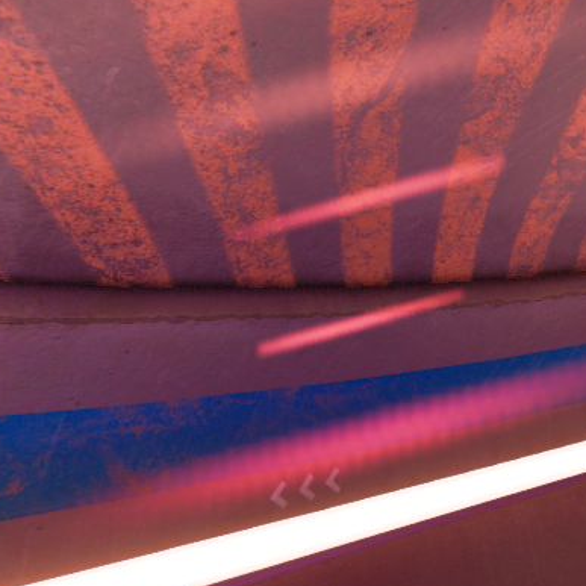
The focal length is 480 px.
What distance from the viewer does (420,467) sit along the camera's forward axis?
9.77 metres

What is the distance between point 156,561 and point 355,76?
7998 millimetres

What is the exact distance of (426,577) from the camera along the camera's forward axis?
9.22m

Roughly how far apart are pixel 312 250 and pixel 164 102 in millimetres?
3168

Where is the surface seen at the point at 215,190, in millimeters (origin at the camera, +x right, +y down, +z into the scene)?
(-892, -1263, 6022)

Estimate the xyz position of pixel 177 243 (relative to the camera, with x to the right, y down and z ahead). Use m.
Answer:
(-1.45, -0.67, 6.62)

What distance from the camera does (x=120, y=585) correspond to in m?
8.27

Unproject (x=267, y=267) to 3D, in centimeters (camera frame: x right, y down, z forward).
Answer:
(-33, -40, 733)

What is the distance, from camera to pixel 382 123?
5.56 metres

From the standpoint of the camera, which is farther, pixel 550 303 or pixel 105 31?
pixel 550 303

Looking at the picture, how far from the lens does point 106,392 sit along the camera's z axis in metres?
7.33

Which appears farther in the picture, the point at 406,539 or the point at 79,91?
the point at 406,539

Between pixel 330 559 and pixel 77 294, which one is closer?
pixel 77 294

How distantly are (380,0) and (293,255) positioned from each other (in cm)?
381

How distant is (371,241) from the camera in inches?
296

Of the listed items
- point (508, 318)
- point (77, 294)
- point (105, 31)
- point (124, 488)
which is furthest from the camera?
point (508, 318)

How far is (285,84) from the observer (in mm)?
4896

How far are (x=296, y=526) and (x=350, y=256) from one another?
529 cm

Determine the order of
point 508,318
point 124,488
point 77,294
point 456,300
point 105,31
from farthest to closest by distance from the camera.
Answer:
point 508,318 → point 456,300 → point 124,488 → point 77,294 → point 105,31

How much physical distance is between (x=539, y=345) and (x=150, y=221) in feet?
27.4

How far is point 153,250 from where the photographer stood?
6.60m

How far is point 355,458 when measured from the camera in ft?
30.8

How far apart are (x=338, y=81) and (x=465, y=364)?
6.77 m
